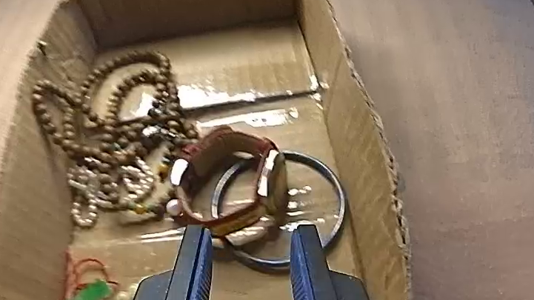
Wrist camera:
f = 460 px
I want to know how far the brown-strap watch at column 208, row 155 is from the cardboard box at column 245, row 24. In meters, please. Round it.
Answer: Roughly 0.12 m in a straight line.
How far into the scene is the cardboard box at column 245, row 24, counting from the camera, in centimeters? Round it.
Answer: It's roughly 33 cm from the lens.
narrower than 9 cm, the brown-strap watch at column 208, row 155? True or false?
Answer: True
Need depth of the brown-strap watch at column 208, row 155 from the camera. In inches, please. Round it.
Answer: 10 in, roughly.
